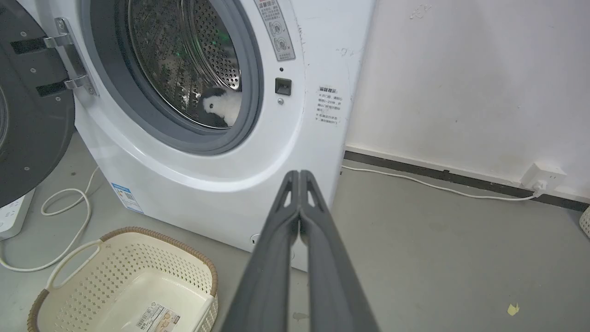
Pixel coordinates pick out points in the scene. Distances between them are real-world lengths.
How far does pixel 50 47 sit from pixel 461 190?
117.0 cm

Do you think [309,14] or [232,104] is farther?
[232,104]

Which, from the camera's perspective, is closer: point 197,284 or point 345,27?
point 345,27

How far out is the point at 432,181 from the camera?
2.789ft

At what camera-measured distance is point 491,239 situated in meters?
0.673

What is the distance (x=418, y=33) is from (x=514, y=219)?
687 millimetres

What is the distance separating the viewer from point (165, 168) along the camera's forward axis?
1.677 feet

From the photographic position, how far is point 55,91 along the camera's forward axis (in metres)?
0.393

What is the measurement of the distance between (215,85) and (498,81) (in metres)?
0.803

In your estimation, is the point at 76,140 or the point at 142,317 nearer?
the point at 142,317

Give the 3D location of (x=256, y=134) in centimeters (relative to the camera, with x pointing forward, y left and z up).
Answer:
(37.6, 6.0, 4.9)

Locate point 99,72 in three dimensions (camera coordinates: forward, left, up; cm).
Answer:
(40.8, 36.0, 17.0)

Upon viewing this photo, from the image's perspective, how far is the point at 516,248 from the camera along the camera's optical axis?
0.649 metres

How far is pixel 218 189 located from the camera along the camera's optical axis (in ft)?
1.553

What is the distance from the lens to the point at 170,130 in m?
0.472

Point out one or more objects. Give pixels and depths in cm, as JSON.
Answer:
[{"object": "sticker", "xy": [157, 317], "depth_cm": 49.6}]

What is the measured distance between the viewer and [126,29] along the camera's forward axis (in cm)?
41.8

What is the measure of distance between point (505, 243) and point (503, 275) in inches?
4.71
